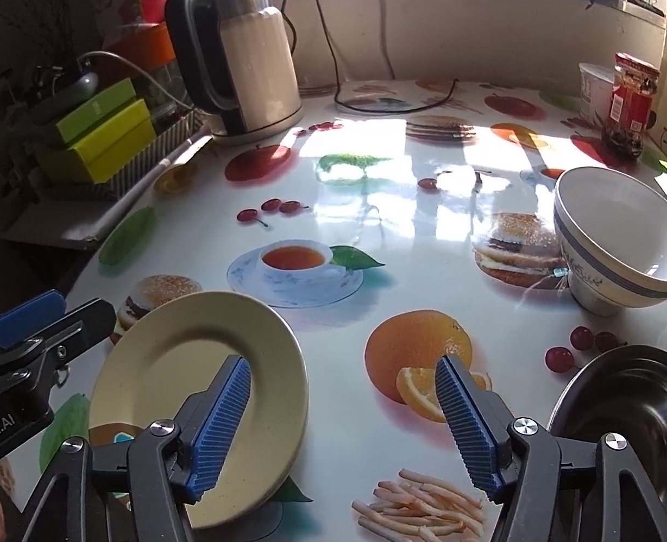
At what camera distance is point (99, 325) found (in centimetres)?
12.2

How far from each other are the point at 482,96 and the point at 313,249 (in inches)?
15.54

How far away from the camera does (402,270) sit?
23.3 cm

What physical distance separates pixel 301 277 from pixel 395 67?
0.513 m

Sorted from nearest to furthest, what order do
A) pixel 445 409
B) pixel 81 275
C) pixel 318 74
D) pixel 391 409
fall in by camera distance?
pixel 445 409, pixel 391 409, pixel 81 275, pixel 318 74

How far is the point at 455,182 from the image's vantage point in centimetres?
29.3

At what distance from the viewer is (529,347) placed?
6.94 inches

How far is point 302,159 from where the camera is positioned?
1.179 feet

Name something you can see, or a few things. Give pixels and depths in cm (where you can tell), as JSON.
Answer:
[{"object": "red-lidded jar", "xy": [632, 104]}, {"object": "large white bowl", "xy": [624, 240], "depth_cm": 16.7}, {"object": "white tub", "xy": [594, 90], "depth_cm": 31.0}, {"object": "table", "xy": [396, 240], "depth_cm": 25.4}, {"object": "steel plate", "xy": [635, 424]}]

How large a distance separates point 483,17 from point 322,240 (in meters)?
0.521

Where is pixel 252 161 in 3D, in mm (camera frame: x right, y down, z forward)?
(-98, -132, 381)

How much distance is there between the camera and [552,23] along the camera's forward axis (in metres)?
0.367

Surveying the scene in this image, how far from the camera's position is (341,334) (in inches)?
8.19

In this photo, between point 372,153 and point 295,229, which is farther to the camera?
point 372,153

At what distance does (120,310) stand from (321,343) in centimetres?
19.3

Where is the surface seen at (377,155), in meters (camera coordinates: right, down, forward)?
(0.047, -0.125, 0.343)

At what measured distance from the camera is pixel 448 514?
0.126m

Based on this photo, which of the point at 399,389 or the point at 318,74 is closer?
the point at 399,389
